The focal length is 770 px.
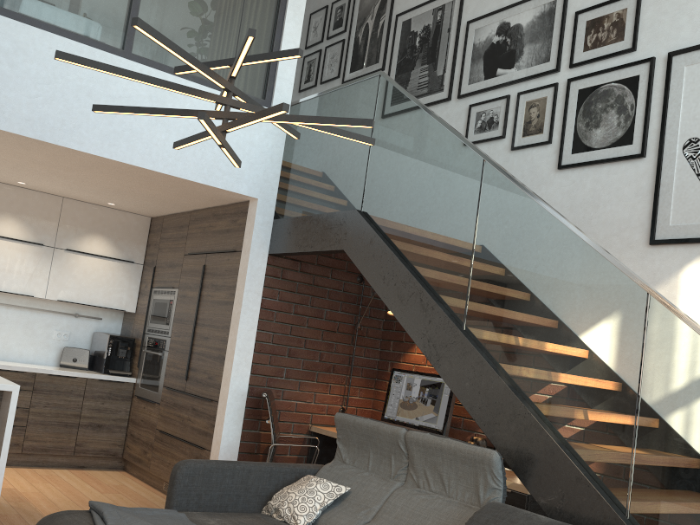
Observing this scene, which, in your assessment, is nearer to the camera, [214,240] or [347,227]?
[347,227]

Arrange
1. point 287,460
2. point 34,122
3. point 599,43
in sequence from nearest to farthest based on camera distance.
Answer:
point 34,122 → point 599,43 → point 287,460

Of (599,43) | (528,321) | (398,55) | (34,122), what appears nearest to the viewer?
(528,321)

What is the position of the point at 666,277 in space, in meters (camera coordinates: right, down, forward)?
(1.83, 0.09, 4.52)

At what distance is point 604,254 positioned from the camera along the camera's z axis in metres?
3.50

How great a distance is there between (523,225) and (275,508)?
2.00 metres

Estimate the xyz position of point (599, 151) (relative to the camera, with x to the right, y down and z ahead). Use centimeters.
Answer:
(161, -72, 504)

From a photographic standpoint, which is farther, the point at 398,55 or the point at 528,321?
the point at 398,55

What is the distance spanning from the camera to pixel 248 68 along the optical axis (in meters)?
5.80

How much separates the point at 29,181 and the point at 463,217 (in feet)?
13.0

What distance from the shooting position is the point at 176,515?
12.1 feet

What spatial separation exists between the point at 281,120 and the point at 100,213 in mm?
4933

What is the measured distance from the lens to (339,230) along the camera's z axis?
16.8 ft

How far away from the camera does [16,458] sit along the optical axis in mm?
6434

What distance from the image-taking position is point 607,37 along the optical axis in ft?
16.9

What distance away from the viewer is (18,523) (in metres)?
4.69

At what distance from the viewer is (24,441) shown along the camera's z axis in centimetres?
644

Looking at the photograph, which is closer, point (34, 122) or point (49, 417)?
point (34, 122)

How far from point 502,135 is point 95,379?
4.09 meters

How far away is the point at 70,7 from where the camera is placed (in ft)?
16.4

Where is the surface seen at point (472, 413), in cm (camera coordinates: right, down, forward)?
(62, 76, 389)

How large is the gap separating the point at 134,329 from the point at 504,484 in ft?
15.3

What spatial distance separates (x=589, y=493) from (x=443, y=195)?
1.84 m
